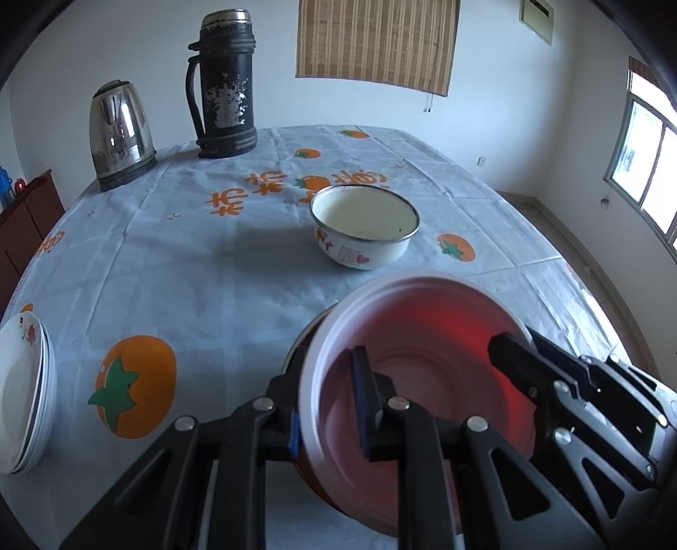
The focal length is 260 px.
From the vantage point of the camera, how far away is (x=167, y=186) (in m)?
0.365

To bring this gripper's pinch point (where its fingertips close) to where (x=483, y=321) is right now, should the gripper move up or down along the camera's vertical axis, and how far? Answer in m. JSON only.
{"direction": "up", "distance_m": 0.018}

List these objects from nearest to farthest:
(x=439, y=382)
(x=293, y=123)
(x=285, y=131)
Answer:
(x=439, y=382), (x=285, y=131), (x=293, y=123)

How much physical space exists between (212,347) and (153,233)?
20.3 cm

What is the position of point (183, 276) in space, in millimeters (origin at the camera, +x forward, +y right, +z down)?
(229, -147, -13)

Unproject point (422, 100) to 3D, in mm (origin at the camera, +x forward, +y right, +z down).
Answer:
(1514, 712, -1464)

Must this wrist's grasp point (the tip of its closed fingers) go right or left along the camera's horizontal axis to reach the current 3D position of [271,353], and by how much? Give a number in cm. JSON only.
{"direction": "left", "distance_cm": 4.4}

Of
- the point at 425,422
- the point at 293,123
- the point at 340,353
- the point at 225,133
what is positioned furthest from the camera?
the point at 293,123

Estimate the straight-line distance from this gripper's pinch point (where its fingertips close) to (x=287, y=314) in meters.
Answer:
0.087

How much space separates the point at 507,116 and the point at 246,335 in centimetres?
283.7

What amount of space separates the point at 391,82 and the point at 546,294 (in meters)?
1.901

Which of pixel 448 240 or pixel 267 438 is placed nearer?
pixel 267 438

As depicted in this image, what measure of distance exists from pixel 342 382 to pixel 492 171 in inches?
113.40

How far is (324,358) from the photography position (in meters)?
0.090

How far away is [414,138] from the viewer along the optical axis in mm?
649

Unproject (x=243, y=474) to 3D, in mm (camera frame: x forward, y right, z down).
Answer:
(49, -21, 45)

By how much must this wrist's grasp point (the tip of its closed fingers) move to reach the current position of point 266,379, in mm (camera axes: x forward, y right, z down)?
(40, -45, 29)

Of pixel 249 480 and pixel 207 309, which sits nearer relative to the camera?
pixel 249 480

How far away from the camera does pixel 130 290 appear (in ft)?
0.694

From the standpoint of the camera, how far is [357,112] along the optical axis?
1.542 meters

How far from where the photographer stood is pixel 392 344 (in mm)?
136

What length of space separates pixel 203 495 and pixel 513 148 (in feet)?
10.133

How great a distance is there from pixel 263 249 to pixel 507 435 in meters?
0.259

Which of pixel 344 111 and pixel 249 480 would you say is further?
pixel 344 111

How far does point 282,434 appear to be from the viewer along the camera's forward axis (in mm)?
70

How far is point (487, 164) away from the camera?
6.646ft

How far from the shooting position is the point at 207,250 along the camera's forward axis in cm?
25.5
